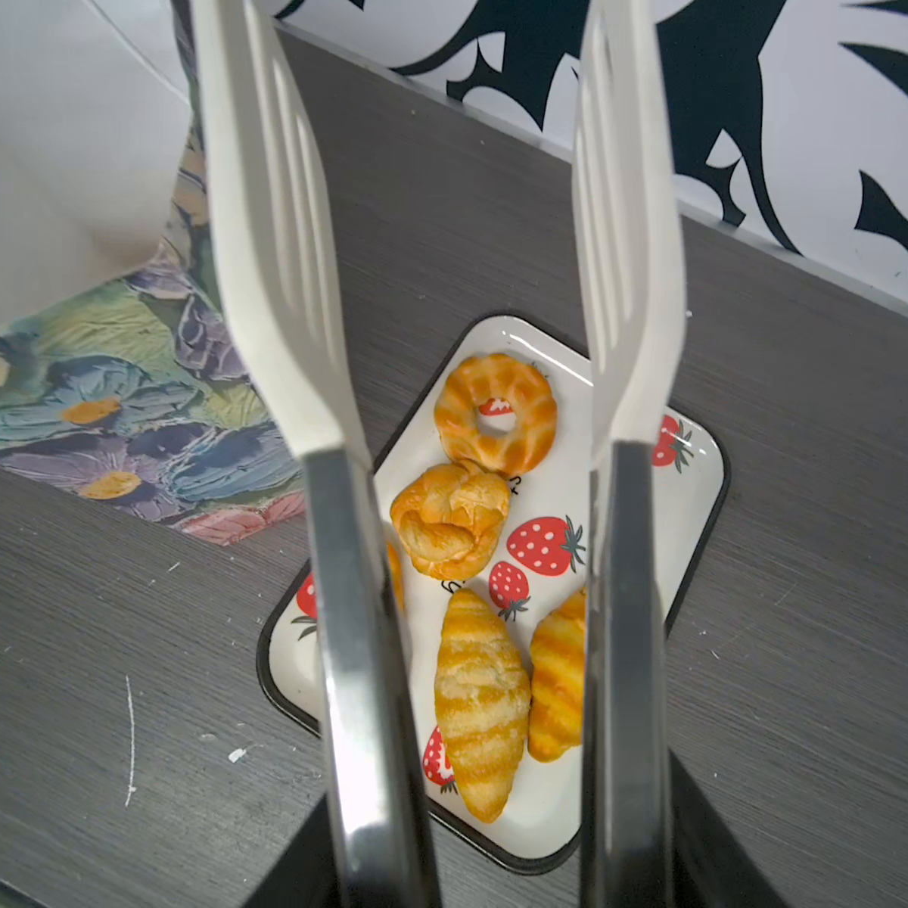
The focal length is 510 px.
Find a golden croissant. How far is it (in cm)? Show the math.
Location: (483, 688)
Endpoints: (435, 705), (529, 705)
Size in the image = 529 - 435 = 94 px
Real size ≈ 6.4 cm
Depth = focal length * real size / size in the image = 510 * 6.4 / 94 = 34.7 cm
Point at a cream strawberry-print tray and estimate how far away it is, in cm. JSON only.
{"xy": [523, 581], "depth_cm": 41.1}
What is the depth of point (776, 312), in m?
0.513
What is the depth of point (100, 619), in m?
0.379
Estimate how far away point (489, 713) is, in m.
0.338
